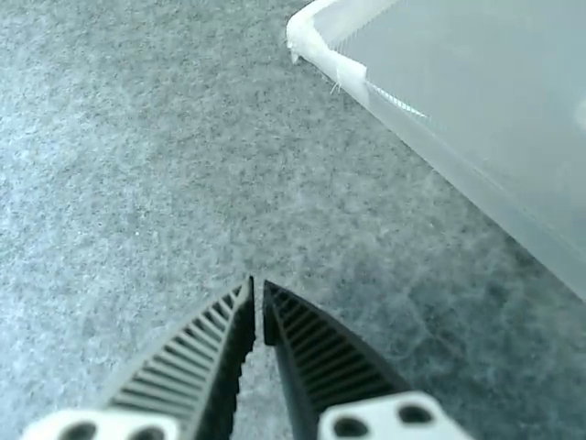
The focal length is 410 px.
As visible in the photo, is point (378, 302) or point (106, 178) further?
point (106, 178)

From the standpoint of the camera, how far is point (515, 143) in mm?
185

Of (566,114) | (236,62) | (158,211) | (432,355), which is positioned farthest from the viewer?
(236,62)

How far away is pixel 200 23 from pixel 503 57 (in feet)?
0.592

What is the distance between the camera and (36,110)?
0.267 m

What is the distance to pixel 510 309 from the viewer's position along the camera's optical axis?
0.528 ft

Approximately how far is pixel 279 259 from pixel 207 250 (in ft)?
0.124

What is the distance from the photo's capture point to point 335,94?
223 millimetres

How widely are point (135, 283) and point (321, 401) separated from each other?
150mm

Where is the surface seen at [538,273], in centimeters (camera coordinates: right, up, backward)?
(9.7, -2.1, -16.4)

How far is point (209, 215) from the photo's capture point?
0.213 m

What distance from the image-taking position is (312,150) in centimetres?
21.3

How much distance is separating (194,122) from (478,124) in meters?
0.151

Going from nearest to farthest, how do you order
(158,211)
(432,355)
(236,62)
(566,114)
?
(432,355) → (566,114) → (158,211) → (236,62)

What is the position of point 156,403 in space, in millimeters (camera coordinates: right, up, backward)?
(-26, -35, -79)

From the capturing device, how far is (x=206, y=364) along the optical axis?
0.090m

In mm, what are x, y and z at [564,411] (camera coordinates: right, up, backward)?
(96, -67, -146)

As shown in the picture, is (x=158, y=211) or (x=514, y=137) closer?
(x=514, y=137)

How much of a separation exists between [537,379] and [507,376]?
0.010 metres

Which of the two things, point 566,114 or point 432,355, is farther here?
point 566,114

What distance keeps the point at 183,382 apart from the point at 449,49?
20.4 centimetres

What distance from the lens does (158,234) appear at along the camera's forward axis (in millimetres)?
214

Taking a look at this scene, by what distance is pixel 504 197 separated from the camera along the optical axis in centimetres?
17.8
